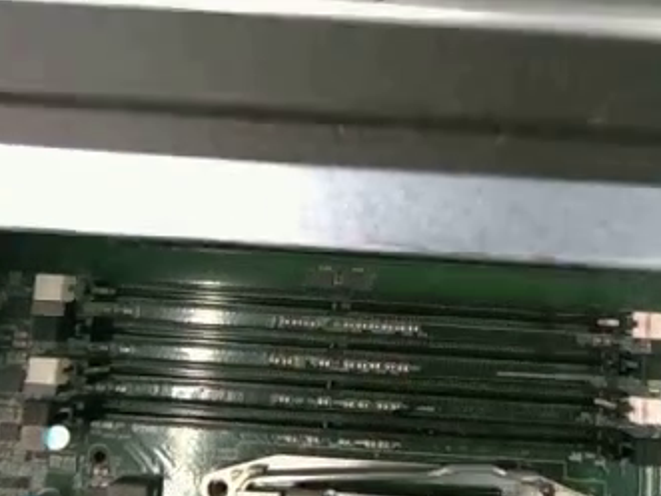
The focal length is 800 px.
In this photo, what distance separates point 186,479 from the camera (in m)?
0.212

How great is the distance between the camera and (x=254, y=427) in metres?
0.211

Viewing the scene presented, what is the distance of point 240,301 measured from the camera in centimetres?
21.3

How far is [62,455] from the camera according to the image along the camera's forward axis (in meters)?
0.216

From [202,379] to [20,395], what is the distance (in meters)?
0.048

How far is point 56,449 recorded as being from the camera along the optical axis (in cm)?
21.6

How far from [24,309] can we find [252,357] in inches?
2.45

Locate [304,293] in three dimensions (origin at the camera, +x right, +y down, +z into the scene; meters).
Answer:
(-0.006, 0.012, 0.211)

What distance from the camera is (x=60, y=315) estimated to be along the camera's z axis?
0.203 metres

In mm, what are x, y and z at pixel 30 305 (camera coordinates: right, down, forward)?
(-79, 15, 220)

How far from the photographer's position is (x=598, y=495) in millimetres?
201

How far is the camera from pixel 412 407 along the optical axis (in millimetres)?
206

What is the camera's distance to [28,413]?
19.9cm

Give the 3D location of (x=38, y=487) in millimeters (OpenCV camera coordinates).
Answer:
(-75, 62, 216)

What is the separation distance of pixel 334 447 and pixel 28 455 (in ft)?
0.262

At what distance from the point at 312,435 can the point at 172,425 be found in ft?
0.120
